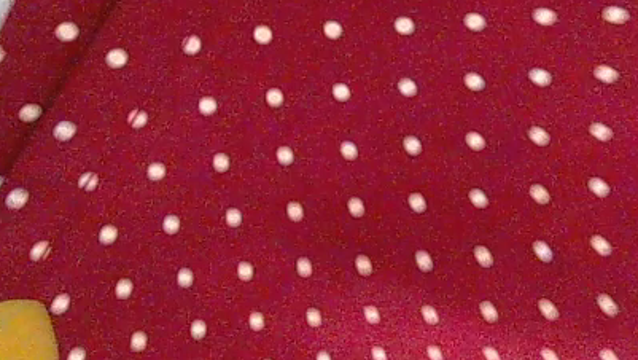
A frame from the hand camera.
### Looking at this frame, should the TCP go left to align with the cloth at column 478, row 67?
no

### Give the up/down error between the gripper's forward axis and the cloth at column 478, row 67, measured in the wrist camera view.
up by 2.6 centimeters

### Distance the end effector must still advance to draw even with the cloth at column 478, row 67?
3.9 centimeters

